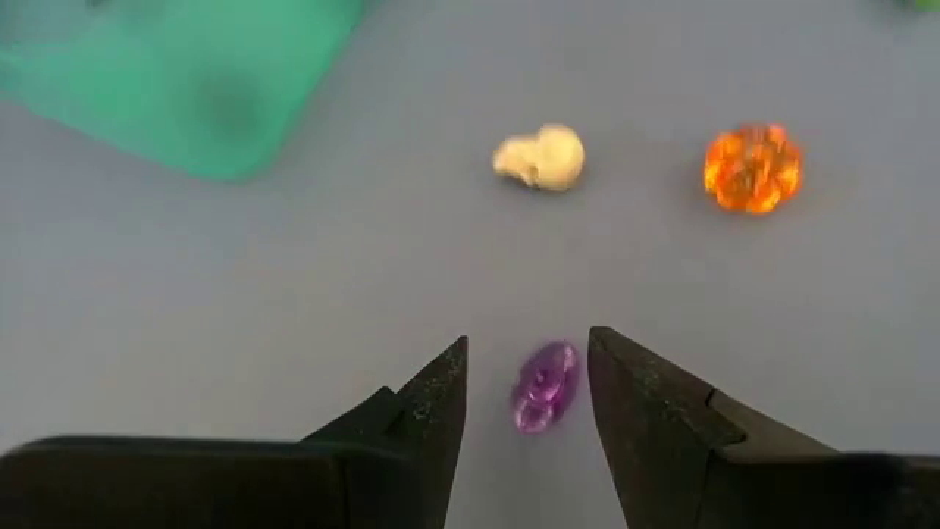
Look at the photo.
The true length of the small purple trinket, not its pixel size, is 2.5 centimetres.
Based on the photo, the length of the beige skull is estimated at 2.6 centimetres.
The distance between the camera and the orange pumpkin comes out to 12.2 centimetres.
The real width of the beige skull is roughly 1.5 centimetres.
Measured across, the small purple trinket comes to 1.4 centimetres.
